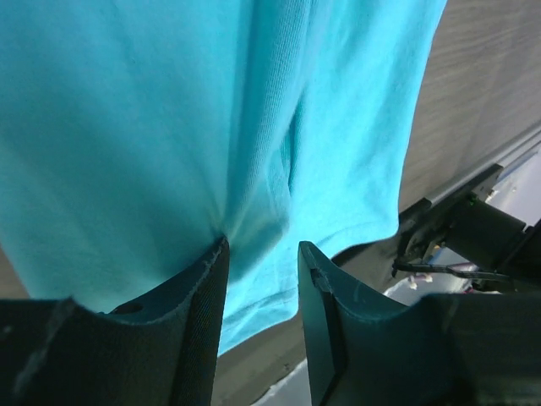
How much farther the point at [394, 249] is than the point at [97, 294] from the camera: 0.198 m.
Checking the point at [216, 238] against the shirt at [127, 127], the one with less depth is the shirt at [127, 127].
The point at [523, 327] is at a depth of 0.033 m.
